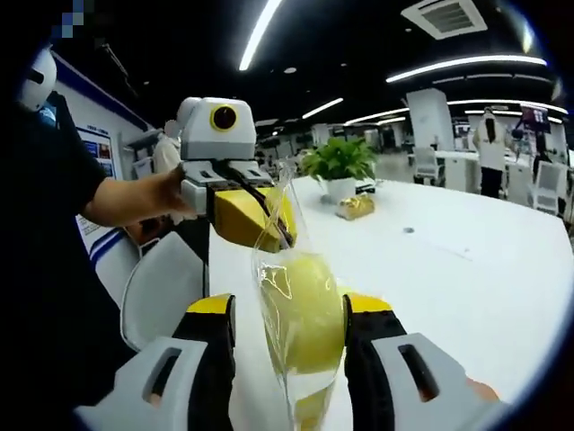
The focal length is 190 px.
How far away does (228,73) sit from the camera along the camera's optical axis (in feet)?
9.099

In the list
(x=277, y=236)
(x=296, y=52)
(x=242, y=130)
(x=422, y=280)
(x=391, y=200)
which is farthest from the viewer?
(x=296, y=52)

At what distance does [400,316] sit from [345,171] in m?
0.698

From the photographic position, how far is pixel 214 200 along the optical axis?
11.2 centimetres

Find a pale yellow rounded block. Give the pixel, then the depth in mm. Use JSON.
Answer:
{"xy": [303, 310], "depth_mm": 80}

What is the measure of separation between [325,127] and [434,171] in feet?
12.088

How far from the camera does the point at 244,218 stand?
3.81 inches

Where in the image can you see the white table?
[466,270]

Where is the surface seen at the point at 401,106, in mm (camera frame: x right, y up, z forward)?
(3397, 3213, 4175)

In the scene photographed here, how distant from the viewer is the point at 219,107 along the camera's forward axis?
15.5 cm

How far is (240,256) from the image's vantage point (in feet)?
2.056

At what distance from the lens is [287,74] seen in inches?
129.39

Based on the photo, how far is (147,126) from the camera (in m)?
3.180

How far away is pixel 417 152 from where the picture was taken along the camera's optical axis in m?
2.749

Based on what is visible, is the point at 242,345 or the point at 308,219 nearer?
the point at 242,345

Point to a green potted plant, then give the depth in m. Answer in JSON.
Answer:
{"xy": [340, 166], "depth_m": 0.833}

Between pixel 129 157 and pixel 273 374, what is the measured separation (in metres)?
3.236

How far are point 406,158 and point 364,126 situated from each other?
5.253 ft

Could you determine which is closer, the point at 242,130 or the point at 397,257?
the point at 242,130

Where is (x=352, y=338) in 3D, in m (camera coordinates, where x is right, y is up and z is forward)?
(0.028, -0.053, 0.066)
